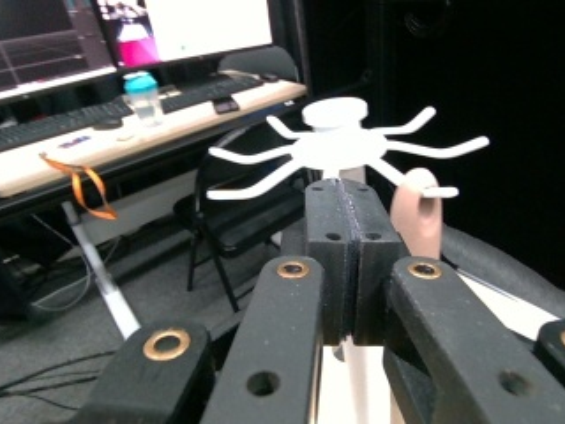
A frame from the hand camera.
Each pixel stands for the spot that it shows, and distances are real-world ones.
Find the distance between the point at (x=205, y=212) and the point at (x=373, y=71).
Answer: 0.80m
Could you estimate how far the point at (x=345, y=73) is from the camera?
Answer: 1.40m
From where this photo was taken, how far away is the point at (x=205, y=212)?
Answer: 1.35m
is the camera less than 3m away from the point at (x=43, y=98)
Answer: yes
